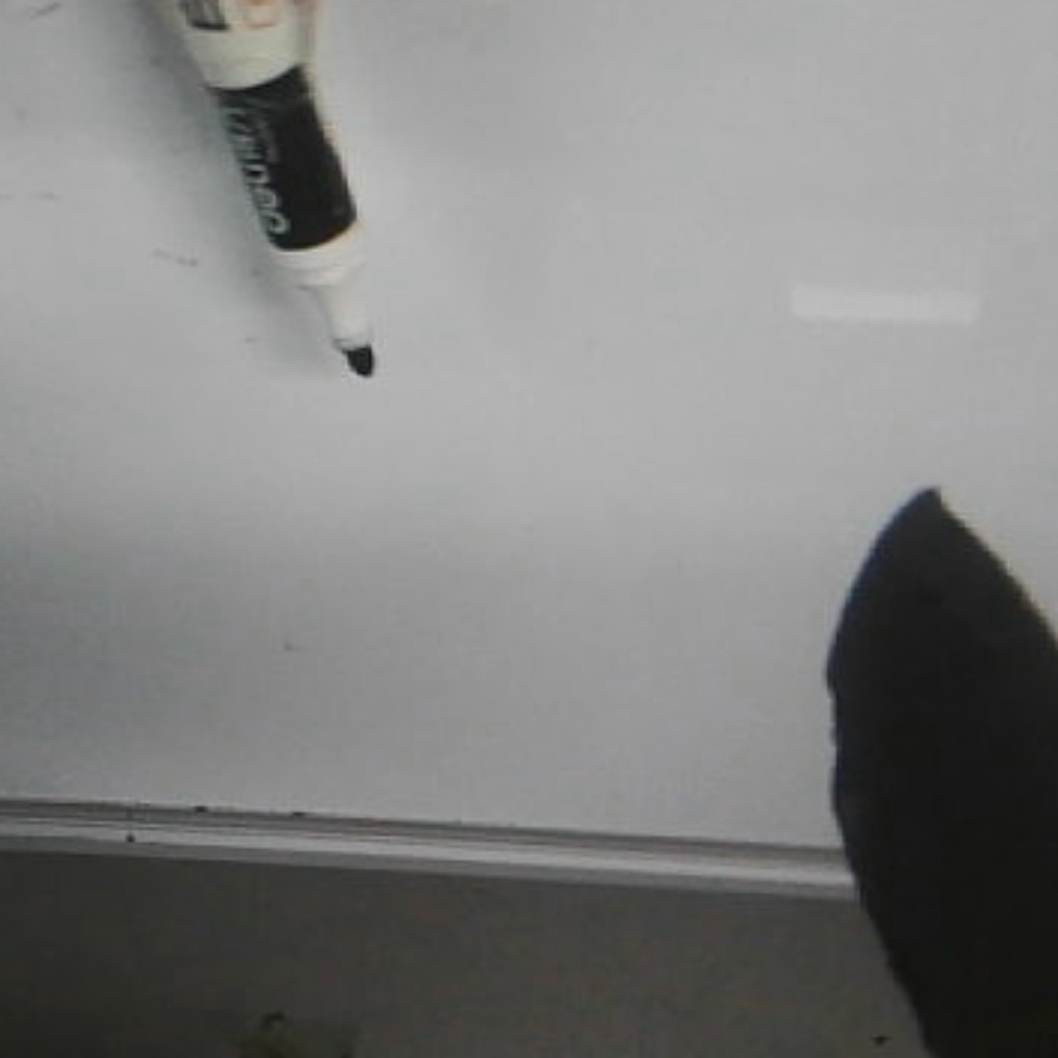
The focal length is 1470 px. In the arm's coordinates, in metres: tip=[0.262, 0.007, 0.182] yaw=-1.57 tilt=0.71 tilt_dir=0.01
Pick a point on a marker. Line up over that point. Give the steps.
Marker: pixel (241, 52)
Spot straight below the gripper: (339, 852)
Offset right in the image ≈ -0.018 m
Offset up in the image ≈ 0.097 m
Image right, in the arm's axes = (cos(yaw), sin(yaw)) = (cos(-1.57), sin(-1.57)) = (0.001, -1.000)
Image up, in the arm's axes = (-sin(yaw), cos(yaw)) = (1.000, 0.001)
Move = offset right · image right + offset up · image up = -0.018 · (0.001, -1.000) + 0.097 · (1.000, 0.001) = (0.097, 0.018) m
New position = tip + move = (0.262, 0.007) + (0.097, 0.018) = (0.359, 0.025) m
Distance to move = √(0.097² + 0.018²) = 0.099 m
Already lined up (within 0.02 m)? 0.099 ≥ 0.02, so no
